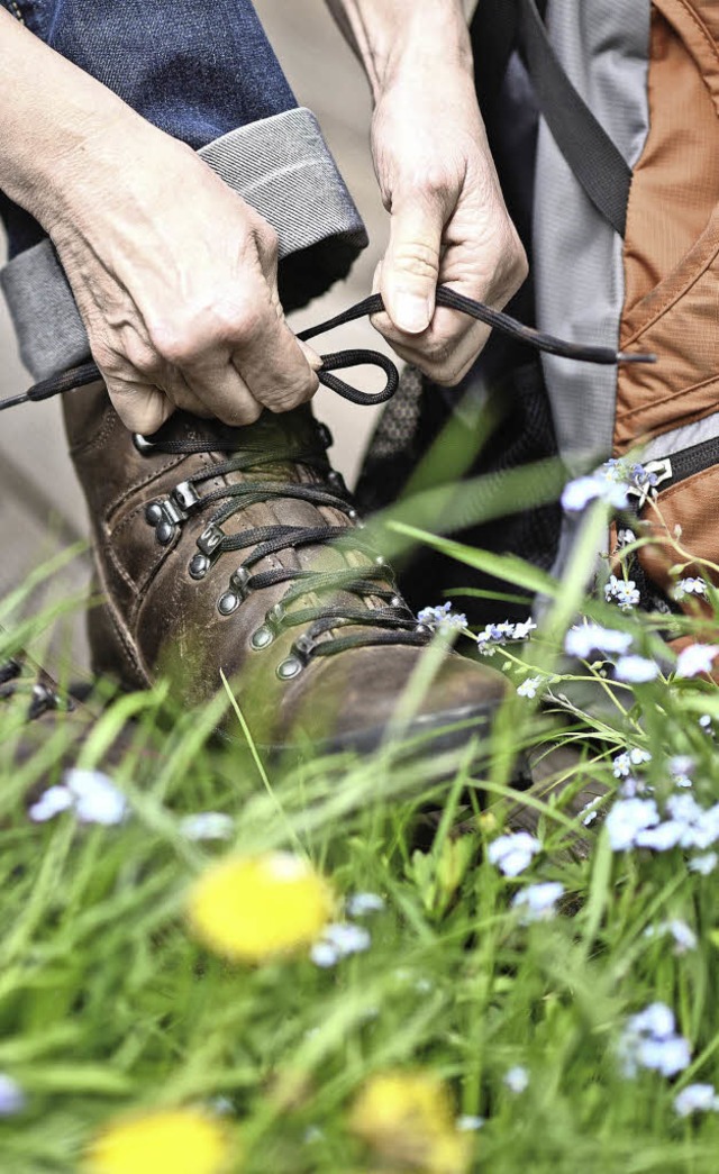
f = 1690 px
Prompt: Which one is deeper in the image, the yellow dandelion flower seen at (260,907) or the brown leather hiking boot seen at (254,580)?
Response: brown leather hiking boot

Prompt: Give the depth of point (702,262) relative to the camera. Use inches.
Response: 31.8

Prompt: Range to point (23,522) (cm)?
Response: 102.8

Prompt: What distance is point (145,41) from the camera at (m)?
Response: 0.828

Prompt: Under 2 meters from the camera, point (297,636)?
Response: yes

